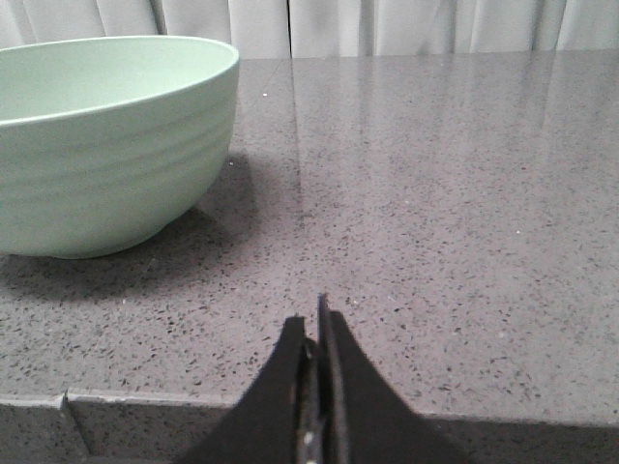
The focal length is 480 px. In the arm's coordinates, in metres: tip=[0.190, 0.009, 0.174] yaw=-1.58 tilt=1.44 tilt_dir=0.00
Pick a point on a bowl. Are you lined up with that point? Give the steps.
Bowl: pixel (106, 145)
Spot straight below the gripper: below the image
Error right in the image ≈ -0.085 m
Error up in the image ≈ 0.103 m
Image right, in the arm's axes = (cos(yaw), sin(yaw)) = (cos(-1.58), sin(-1.58)) = (-0.009, -1.000)
Image up, in the arm's axes = (-sin(yaw), cos(yaw)) = (1.000, -0.009)
Move = error right × image right + error up × image up = -0.085 × (-0.009, -1.000) + 0.103 × (1.000, -0.009) = (0.104, 0.084) m
New position = tip + move = (0.190, 0.009) + (0.104, 0.084) = (0.294, 0.093) m
Distance to move = √(0.104² + 0.084²) = 0.134 m
Lined up (within 0.02 m)? 0.134 ≥ 0.02, so no
